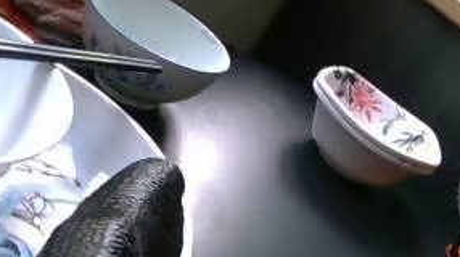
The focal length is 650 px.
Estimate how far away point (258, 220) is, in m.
0.430
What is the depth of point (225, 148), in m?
0.488
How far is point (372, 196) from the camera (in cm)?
56.9
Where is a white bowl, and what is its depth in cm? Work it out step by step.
Position in the image: (370, 140)
Edge pixels: (317, 98), (417, 174)
Size in pixels = √((417 − 317)² + (174 − 98)²) = 126 px
Real size ≈ 10.3 cm
Depth = focal length × real size / size in pixels = 650 × 10.3 / 126 = 53.1 cm
